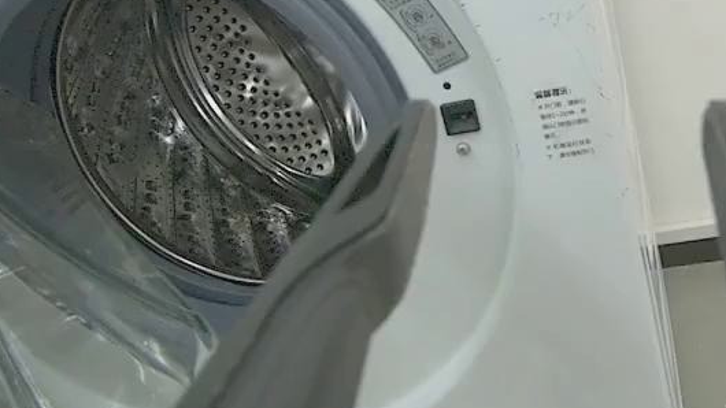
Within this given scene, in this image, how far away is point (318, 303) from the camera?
0.08 metres

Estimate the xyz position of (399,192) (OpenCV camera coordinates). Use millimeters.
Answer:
(5, -2, 96)

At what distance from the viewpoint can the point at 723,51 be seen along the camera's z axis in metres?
0.80

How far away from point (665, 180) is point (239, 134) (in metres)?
0.57

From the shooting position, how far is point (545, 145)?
0.40 meters

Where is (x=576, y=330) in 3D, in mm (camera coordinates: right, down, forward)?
(143, 89, 463)

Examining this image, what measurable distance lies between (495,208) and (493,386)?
137 millimetres

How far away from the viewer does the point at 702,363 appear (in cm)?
79.7

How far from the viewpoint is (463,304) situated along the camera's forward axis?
1.641 feet

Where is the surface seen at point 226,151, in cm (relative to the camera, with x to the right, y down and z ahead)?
(-16.1, -6.8, 90.3)

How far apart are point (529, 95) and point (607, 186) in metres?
0.08

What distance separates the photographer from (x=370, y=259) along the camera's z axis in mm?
89

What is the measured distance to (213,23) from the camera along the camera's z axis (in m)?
0.86

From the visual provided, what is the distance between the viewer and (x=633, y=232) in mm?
415

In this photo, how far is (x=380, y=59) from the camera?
432 mm
